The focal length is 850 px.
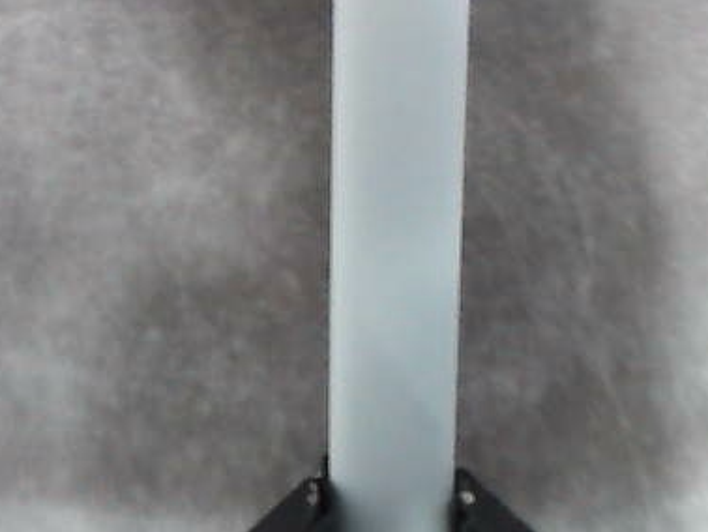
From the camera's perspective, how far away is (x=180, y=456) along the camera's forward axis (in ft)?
0.461

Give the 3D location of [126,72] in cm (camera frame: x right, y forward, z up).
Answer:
(-3.8, 14.8, 3.2)

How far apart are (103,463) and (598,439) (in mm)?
82

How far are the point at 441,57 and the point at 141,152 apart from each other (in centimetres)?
5.9

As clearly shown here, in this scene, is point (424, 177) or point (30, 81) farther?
point (30, 81)

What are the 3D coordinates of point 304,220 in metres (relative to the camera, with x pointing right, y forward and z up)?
(-0.008, 0.144, 0.008)

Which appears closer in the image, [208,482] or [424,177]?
[424,177]

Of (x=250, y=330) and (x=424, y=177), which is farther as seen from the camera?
(x=250, y=330)

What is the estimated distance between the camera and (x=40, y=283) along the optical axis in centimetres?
14.4

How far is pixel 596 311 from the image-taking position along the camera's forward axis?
14.1 centimetres

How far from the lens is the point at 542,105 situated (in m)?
0.145

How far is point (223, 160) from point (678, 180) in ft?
0.252

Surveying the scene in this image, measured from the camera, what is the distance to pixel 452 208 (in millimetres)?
112

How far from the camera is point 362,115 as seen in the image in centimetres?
11.1

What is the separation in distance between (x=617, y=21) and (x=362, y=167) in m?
0.063

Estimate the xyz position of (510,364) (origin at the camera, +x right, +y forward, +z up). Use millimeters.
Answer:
(26, 140, -16)

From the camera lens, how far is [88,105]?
0.147 metres

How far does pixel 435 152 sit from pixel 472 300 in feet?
0.125

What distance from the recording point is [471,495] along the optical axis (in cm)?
11.6

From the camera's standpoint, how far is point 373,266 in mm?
111
